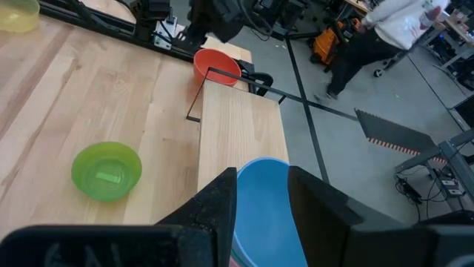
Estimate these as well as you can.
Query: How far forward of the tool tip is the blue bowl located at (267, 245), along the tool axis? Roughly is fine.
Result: 17 centimetres.
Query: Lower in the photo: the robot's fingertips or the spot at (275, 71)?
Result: The robot's fingertips.
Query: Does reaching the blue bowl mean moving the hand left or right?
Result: Right.
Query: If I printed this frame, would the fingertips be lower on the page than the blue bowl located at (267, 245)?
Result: No.
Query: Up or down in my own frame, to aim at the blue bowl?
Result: Down.
